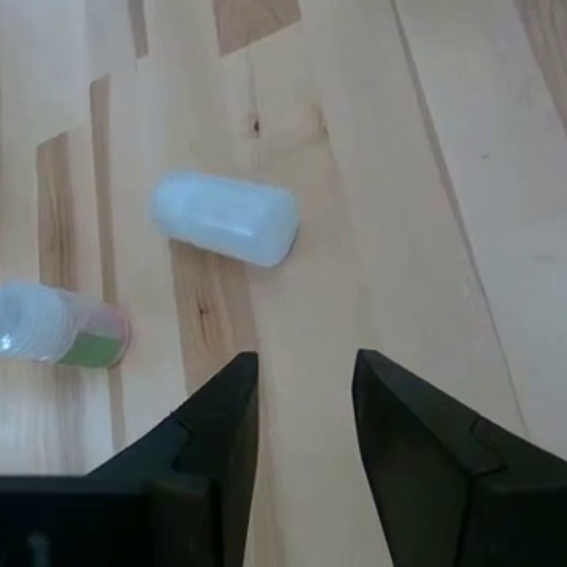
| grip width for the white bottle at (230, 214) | 3.1 cm |
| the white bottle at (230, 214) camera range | 21.1 cm |
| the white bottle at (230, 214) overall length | 6.5 cm |
